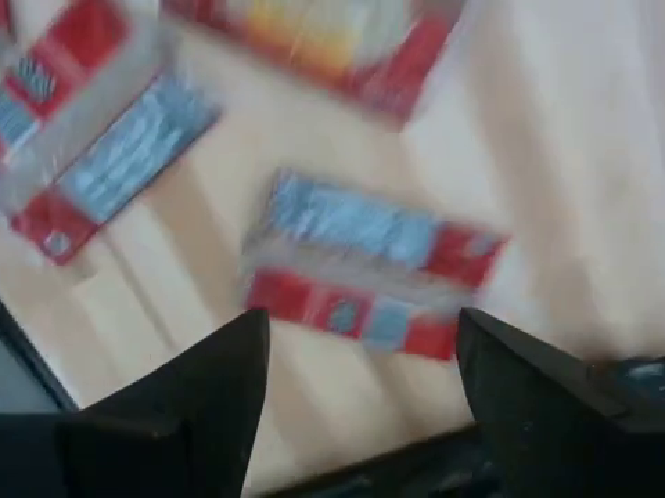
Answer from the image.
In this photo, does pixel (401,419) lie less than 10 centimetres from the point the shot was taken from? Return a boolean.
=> false
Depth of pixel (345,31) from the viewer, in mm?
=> ~236 millimetres
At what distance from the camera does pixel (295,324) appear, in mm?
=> ~287 millimetres
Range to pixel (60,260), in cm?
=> ~27 centimetres
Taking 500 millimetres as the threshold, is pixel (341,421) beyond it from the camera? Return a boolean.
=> false
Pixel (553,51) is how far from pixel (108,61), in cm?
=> ~25 centimetres
